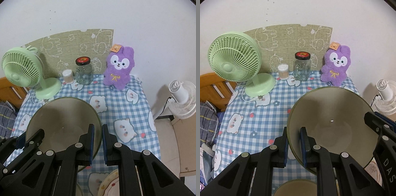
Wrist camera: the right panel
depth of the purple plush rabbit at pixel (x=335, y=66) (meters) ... 0.397
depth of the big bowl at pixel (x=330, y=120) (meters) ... 0.150
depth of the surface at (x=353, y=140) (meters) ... 0.121
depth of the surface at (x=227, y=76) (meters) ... 0.253
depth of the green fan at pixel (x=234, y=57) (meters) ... 0.203
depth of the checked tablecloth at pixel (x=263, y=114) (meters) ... 0.354
